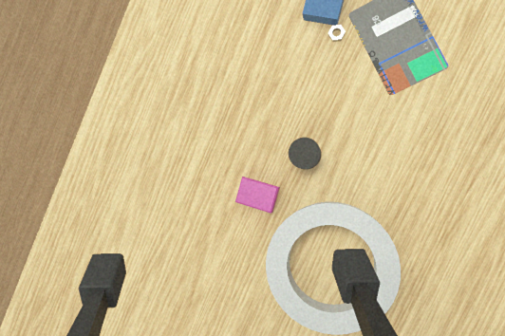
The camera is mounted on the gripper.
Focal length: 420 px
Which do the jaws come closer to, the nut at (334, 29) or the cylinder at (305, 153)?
cylinder

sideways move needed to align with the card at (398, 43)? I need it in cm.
right by 15.5

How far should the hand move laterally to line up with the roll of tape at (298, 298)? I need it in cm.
right by 6.4

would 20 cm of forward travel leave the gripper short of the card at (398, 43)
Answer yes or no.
Yes

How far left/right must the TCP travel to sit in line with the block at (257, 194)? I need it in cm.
right by 3.0

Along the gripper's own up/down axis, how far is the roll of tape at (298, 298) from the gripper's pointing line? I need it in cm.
down by 18.2

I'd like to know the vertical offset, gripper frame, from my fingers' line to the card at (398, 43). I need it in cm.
up by 1.6

